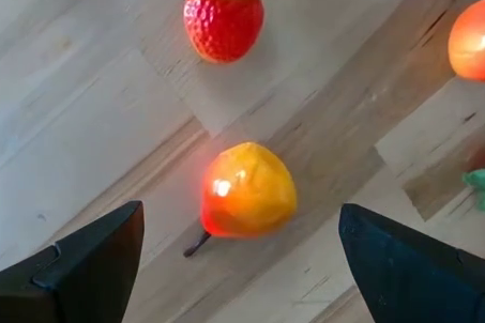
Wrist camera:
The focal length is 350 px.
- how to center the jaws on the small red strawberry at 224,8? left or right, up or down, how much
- 0.5 cm left, then 6.3 cm up
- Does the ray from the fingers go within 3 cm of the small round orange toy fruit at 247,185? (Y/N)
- Y
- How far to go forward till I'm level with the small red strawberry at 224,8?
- 1.7 cm
